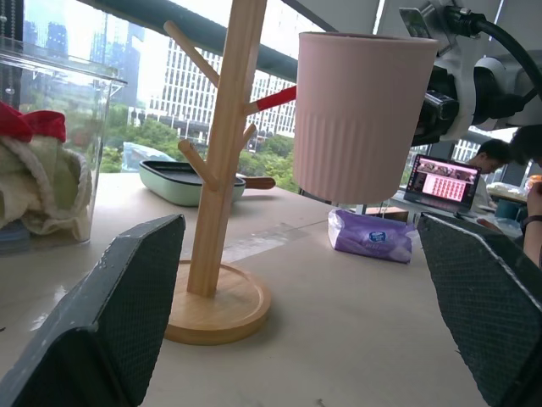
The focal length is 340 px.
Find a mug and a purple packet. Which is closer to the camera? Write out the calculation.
Mug: pixel (356, 110), depth ~ 21.0 cm
Purple packet: pixel (373, 236), depth ~ 53.8 cm
Comparison: 21.0 < 53.8
Closer to the camera: mug
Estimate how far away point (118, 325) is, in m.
0.06
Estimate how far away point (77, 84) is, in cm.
31.9
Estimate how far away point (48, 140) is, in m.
0.31
